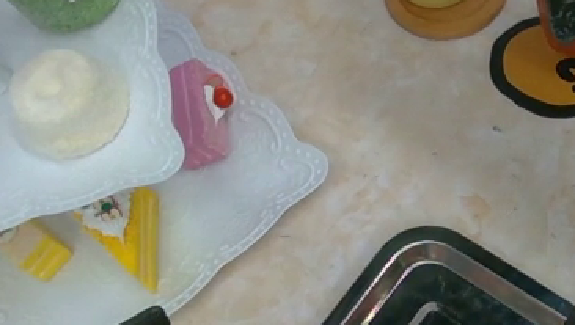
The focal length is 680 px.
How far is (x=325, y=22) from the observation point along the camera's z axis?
0.522 metres

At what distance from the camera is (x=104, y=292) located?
1.495 feet

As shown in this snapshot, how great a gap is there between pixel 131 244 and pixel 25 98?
0.127 meters

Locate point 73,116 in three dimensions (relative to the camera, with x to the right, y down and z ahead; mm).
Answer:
(-100, -21, 341)

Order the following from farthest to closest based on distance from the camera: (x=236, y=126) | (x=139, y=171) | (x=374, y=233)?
1. (x=236, y=126)
2. (x=374, y=233)
3. (x=139, y=171)

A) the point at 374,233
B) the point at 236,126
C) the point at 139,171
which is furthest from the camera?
the point at 236,126

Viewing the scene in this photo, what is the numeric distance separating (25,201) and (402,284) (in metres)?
0.214

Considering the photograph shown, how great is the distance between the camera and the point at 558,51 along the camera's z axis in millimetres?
455

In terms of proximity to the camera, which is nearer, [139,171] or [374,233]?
[139,171]

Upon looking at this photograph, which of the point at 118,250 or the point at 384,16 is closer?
the point at 118,250

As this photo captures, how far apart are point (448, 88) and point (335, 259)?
144mm

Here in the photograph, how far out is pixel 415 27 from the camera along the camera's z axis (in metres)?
0.491

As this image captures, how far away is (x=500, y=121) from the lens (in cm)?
44.5

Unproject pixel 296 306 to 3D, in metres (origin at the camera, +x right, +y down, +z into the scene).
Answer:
(0.006, 0.091, 0.422)

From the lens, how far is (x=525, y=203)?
1.356 ft

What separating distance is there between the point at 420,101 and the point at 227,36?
163 millimetres

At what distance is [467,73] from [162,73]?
0.219 m

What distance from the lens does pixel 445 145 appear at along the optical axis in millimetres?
447

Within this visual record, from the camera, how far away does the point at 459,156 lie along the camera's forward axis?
0.441 meters

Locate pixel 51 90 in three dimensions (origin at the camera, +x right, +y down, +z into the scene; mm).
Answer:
(-111, -33, 343)

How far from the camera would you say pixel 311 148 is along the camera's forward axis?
0.448 metres

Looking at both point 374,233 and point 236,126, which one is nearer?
point 374,233

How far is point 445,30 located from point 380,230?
6.12 inches
